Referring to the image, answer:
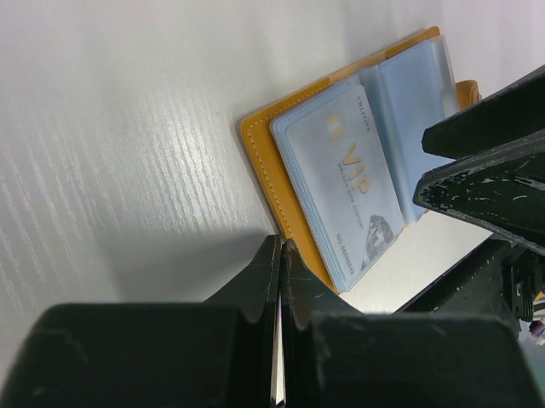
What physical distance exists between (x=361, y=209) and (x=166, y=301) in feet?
0.334

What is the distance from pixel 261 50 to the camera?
139 millimetres

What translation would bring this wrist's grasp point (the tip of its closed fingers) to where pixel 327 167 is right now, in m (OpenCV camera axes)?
(0.022, -0.036, 0.005)

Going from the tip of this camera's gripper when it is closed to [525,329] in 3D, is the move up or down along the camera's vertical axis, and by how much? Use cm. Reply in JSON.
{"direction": "down", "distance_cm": 12.0}

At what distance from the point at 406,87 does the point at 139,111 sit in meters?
0.139

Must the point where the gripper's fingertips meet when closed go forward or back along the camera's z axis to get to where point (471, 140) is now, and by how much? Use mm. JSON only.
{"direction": "forward", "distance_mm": 18}

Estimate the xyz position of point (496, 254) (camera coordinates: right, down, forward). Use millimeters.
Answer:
(203, 46, 305)

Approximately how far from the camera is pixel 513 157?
0.113 metres

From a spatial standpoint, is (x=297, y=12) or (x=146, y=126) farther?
(x=297, y=12)

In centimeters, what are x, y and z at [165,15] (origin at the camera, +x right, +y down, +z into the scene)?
(-3.9, -6.6, 11.5)

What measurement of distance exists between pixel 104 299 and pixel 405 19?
212 mm

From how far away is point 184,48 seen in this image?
0.393 ft

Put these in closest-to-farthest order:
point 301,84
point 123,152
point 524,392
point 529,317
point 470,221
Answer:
point 524,392, point 123,152, point 470,221, point 301,84, point 529,317

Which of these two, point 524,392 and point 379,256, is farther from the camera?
point 379,256

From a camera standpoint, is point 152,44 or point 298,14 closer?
point 152,44

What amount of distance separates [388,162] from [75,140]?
0.147 meters

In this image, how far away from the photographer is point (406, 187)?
0.612ft

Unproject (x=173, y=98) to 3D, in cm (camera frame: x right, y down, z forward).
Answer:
(-3.7, -3.8, 11.9)

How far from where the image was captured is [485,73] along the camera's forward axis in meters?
0.261

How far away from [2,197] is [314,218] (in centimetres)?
11.3

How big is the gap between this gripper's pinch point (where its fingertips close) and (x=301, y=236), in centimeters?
1.3

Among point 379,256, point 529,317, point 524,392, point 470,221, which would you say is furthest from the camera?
point 529,317

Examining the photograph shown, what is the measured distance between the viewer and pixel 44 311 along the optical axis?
0.102 m

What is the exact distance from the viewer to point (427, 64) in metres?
0.189

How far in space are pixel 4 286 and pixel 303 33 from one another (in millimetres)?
148

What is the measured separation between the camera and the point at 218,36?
12.7cm

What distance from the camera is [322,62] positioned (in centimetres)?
15.9
